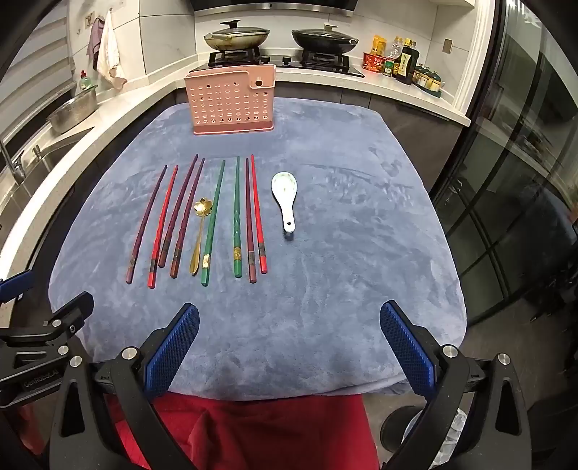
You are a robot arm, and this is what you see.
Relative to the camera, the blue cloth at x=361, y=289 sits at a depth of 25.0 cm.
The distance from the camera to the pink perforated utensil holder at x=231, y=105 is 38.4 cm.
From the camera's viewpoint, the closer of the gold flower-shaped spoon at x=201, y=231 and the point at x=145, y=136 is the gold flower-shaped spoon at x=201, y=231.
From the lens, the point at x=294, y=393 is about 19.1 cm away.
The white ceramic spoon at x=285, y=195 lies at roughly 31.9 cm from the camera.
